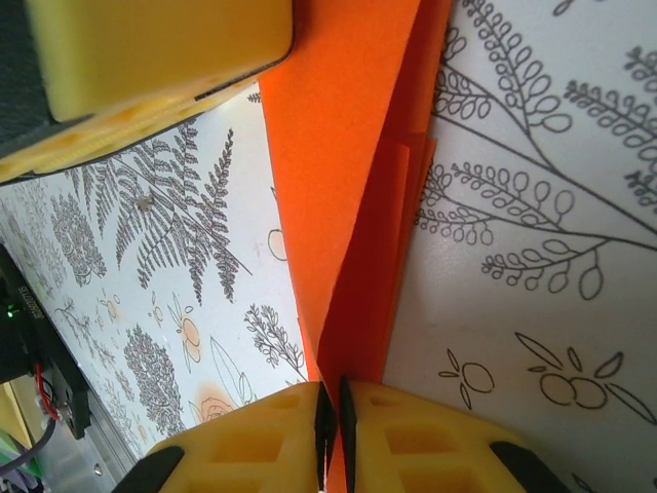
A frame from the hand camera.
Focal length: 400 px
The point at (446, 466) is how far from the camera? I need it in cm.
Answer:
approx. 5.8 cm
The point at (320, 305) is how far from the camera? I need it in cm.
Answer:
approx. 8.6 cm
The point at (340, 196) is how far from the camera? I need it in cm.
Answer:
approx. 7.5 cm
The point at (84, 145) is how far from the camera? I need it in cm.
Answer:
approx. 6.5 cm
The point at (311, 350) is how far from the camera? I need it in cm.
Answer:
approx. 9.4 cm
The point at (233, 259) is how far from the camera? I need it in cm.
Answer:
approx. 11.3 cm
